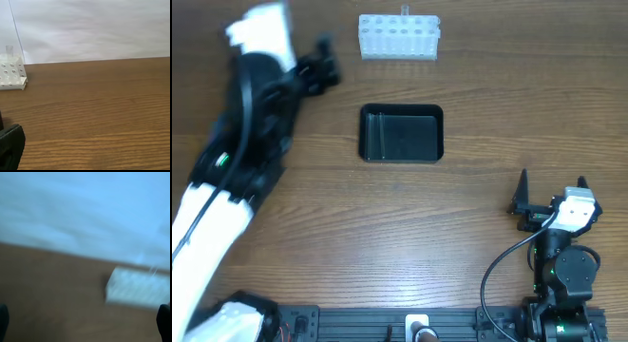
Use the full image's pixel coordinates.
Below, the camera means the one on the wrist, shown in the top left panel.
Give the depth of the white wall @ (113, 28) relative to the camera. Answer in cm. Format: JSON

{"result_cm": 57.0}

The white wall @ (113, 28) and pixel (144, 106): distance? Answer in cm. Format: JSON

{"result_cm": 33.0}

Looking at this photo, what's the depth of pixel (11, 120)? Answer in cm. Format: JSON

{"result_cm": 36.6}

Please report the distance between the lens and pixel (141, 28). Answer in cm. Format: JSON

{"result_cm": 57.2}

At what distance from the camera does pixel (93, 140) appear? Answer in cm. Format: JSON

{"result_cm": 30.2}

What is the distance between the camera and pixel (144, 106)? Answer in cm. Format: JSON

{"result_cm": 38.0}

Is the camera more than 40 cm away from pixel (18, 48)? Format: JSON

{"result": true}

